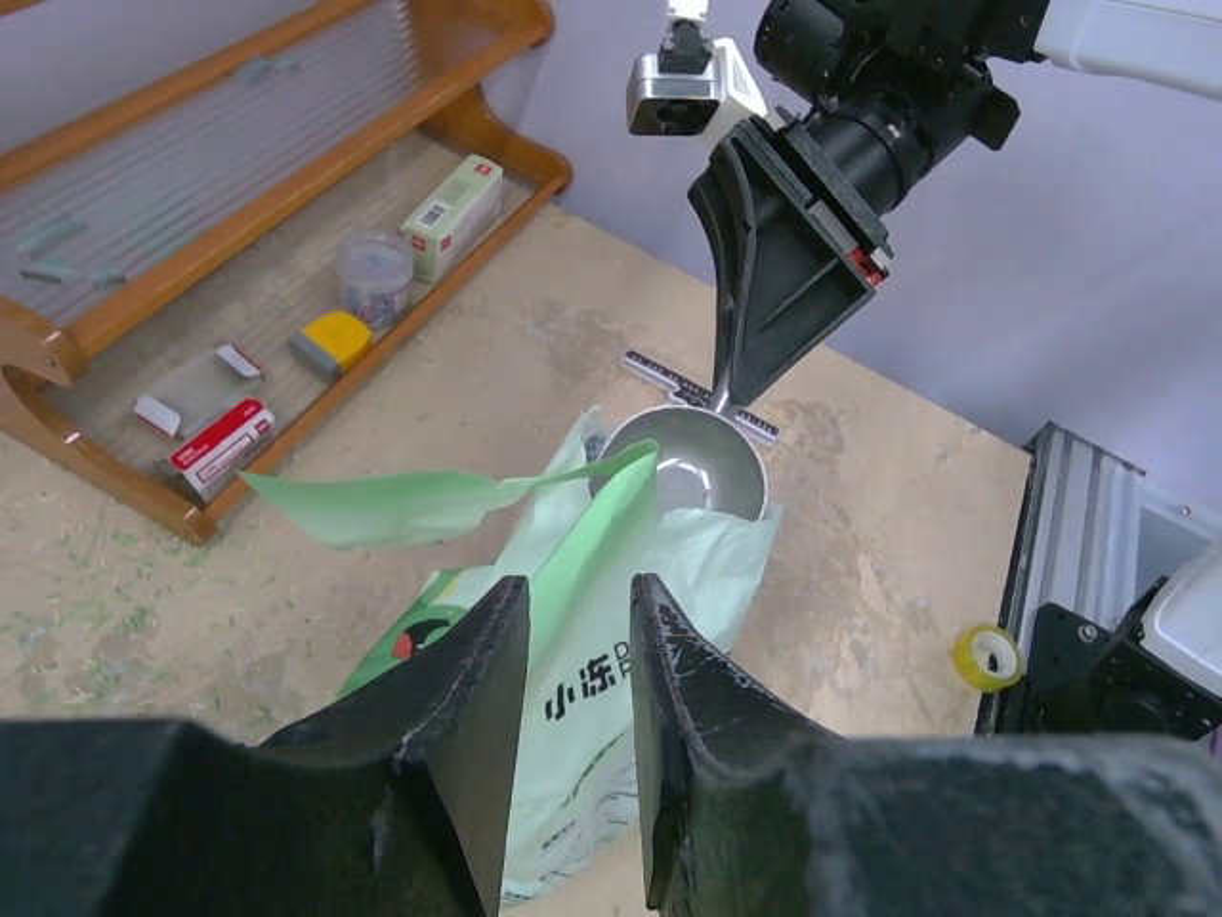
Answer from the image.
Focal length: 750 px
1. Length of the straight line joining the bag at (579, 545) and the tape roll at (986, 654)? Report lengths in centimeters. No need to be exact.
45 centimeters
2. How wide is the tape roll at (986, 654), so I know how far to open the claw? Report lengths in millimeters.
49 millimeters
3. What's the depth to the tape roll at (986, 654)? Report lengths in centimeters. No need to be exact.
57 centimeters
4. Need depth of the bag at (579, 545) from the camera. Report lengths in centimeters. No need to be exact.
24 centimeters
